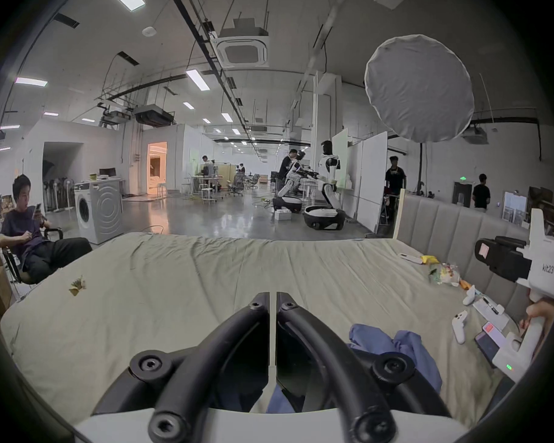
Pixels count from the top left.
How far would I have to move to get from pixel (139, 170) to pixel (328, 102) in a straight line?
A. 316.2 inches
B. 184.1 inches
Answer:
A. 316.2 inches
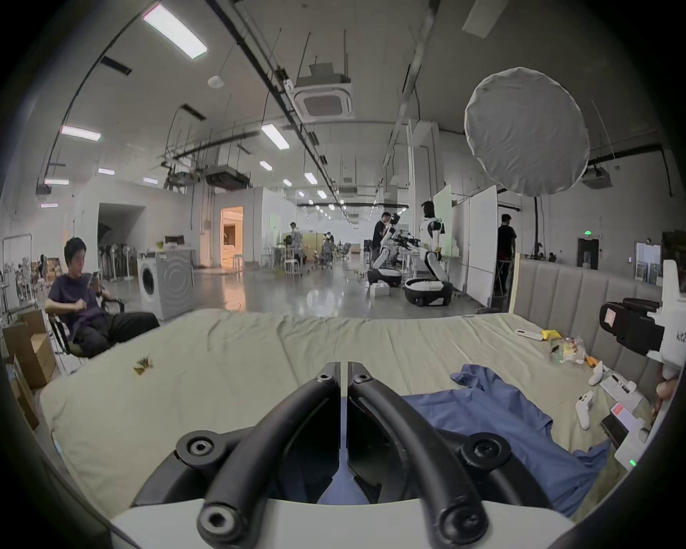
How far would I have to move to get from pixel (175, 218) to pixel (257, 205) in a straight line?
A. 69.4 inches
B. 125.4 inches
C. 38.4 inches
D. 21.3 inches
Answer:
B. 125.4 inches
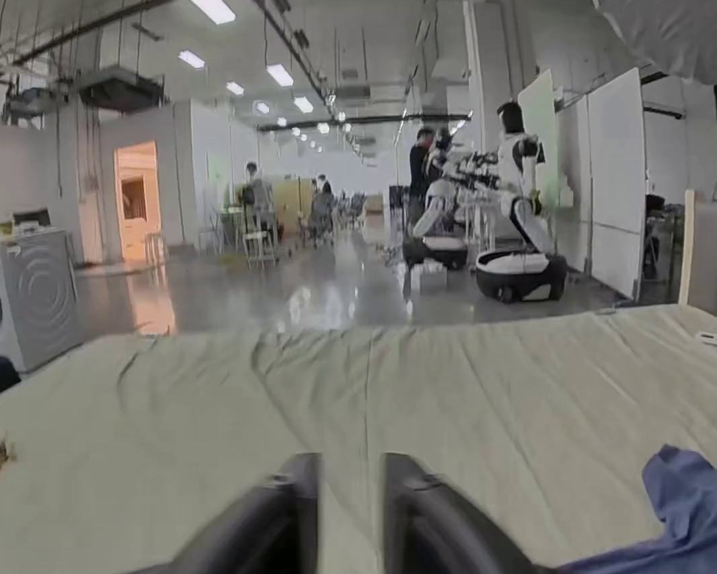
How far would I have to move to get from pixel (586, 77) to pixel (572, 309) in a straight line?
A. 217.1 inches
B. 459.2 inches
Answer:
A. 217.1 inches
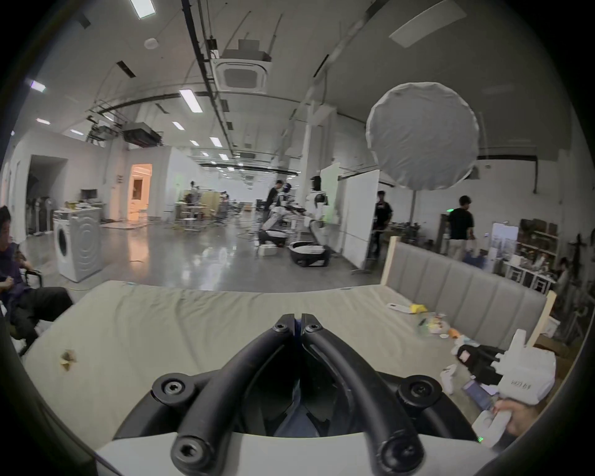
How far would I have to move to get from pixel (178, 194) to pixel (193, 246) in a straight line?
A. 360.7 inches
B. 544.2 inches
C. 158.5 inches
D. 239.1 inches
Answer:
C. 158.5 inches
